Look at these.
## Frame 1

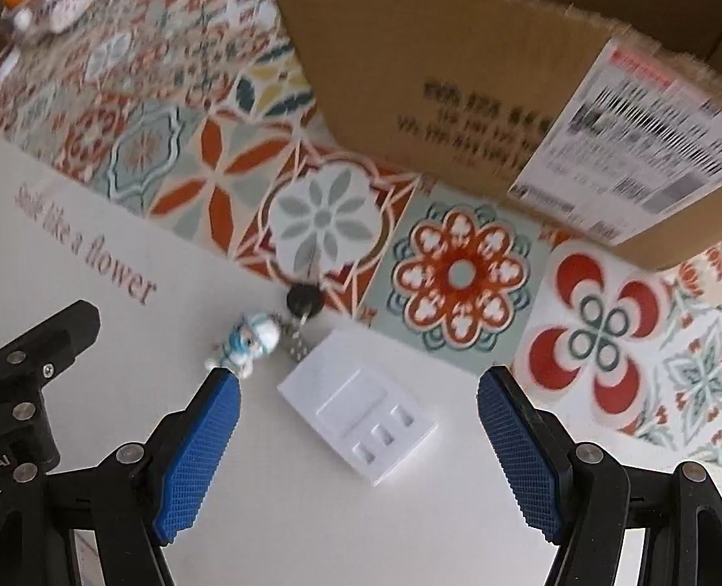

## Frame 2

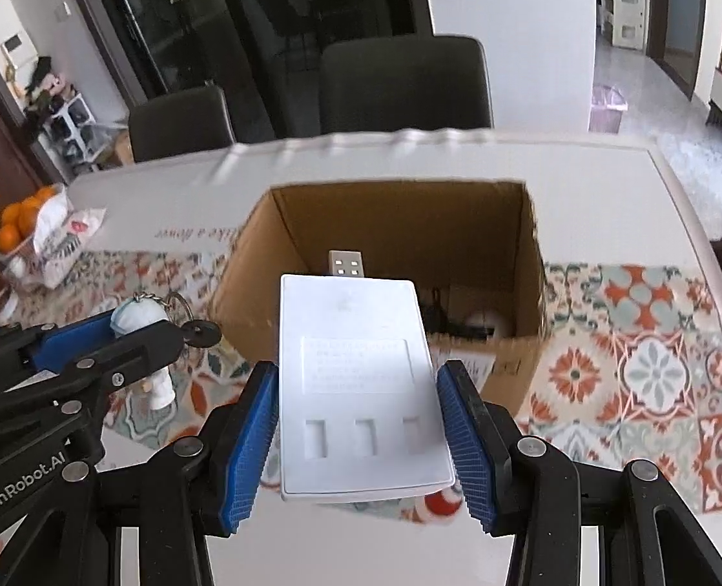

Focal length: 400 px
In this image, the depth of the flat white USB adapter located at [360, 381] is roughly 0.115m.
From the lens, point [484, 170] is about 0.548m away.
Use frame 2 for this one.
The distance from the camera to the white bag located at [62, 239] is 0.622m.
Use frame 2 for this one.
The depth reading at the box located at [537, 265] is 0.243m.
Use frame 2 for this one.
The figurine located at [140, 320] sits 0.148m from the camera.
